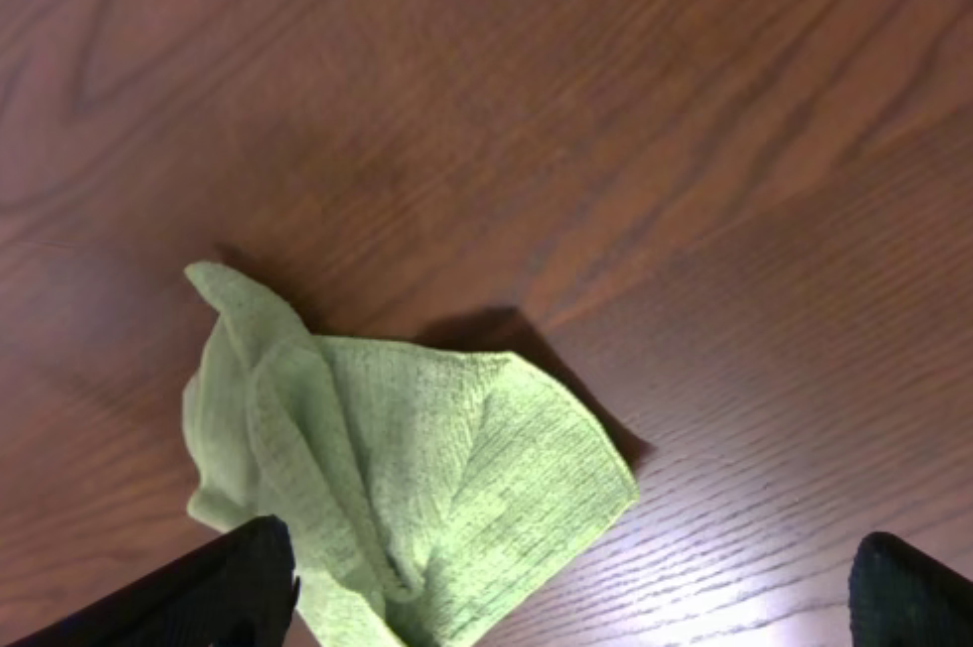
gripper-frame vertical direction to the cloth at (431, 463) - Down
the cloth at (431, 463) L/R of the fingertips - Left
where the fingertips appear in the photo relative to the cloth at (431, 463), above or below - Below
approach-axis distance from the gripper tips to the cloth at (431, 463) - 17.5 cm
